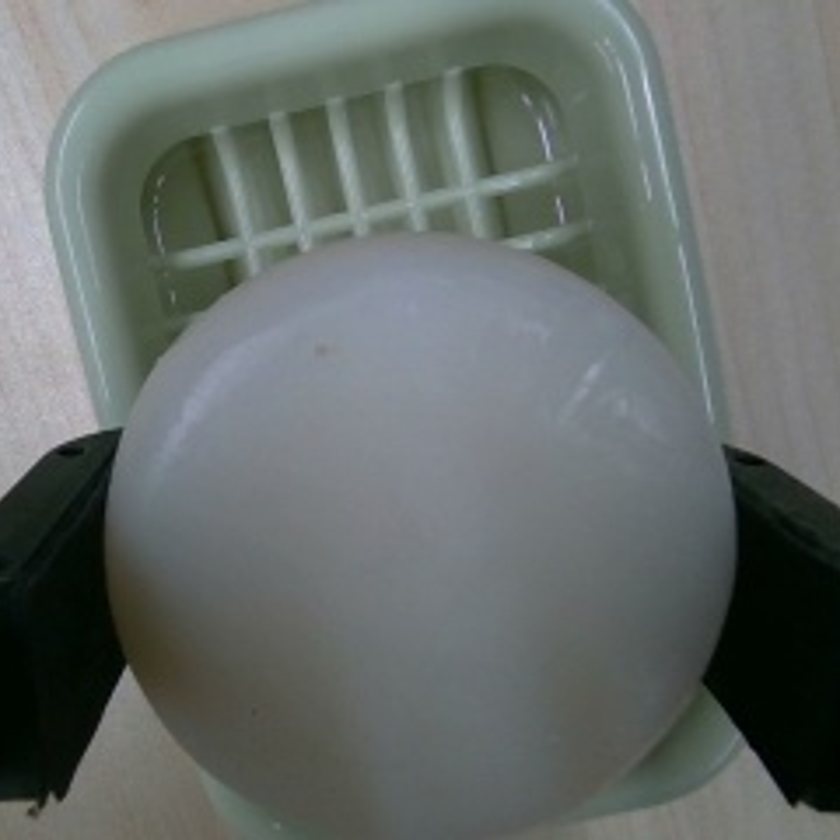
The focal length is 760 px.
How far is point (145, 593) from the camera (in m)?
0.076
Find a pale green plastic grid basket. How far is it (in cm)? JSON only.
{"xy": [320, 124], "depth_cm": 11.3}
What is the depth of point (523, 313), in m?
0.069
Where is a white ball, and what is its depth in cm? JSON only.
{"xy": [421, 516], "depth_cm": 7.0}
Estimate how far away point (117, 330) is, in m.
0.102
